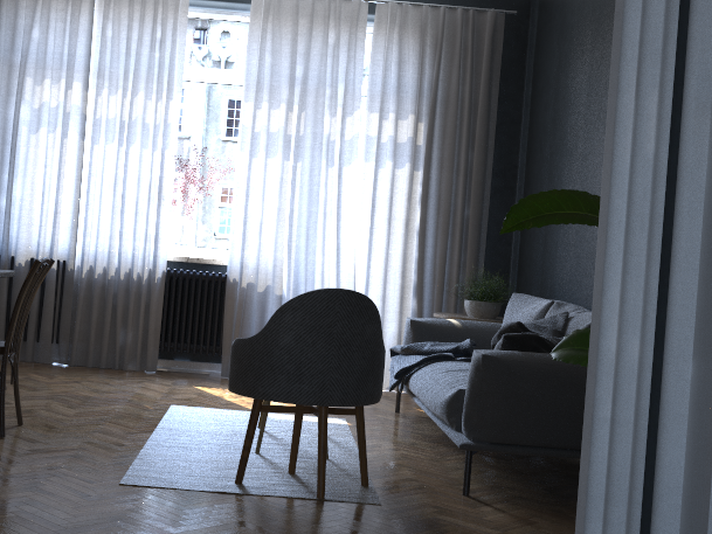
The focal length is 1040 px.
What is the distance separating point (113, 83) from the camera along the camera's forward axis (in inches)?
285

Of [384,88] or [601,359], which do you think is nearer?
[601,359]

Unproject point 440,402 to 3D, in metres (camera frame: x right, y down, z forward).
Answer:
(0.37, 0.60, 4.65)

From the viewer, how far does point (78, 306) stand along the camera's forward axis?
7.23m

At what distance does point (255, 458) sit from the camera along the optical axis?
4624 millimetres

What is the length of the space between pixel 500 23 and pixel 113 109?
2.84m

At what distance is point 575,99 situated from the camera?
250 inches

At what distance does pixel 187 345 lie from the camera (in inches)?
290

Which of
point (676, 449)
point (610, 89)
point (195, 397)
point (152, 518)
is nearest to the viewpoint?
point (676, 449)

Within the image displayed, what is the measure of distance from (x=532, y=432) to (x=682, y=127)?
350 cm

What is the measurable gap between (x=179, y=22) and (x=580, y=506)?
22.4ft

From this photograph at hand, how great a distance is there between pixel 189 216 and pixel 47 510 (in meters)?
4.42

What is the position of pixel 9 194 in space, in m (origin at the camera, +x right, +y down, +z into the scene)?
(-2.45, -0.51, 7.21)

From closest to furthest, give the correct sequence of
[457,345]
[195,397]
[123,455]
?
[123,455] < [457,345] < [195,397]

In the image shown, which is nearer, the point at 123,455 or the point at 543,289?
the point at 123,455

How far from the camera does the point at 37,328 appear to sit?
728 centimetres

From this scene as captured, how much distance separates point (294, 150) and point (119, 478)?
3741 millimetres

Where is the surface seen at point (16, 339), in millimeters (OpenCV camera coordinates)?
(-1569, 336, 4731)

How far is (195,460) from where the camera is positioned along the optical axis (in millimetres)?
4452

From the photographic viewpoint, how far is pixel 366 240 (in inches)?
292

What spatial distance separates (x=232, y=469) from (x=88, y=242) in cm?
335

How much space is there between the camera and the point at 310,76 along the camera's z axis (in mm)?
7380

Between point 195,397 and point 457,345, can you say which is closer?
point 457,345
